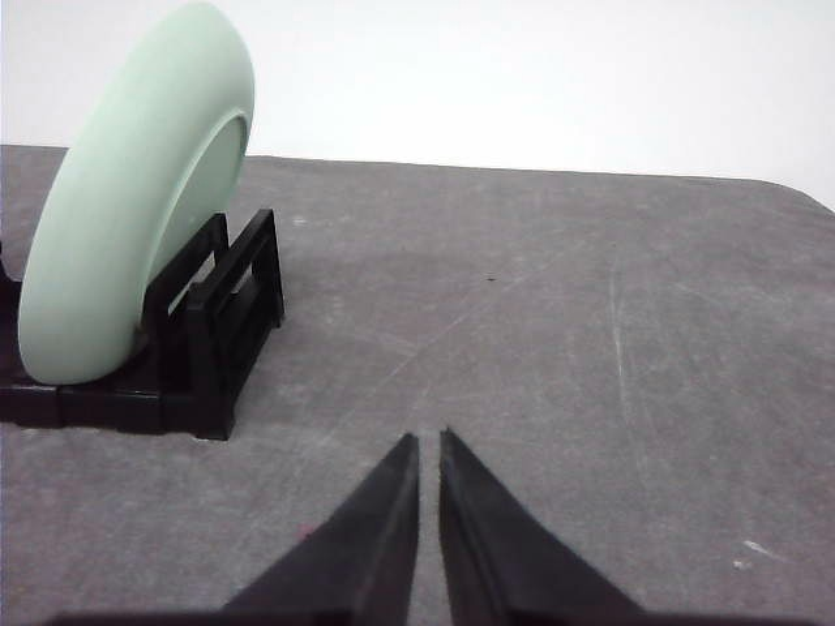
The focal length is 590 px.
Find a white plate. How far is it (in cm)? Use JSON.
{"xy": [151, 166], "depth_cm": 22.5}
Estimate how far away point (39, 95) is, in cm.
67.6
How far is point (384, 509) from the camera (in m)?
0.091
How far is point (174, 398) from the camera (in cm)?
29.3
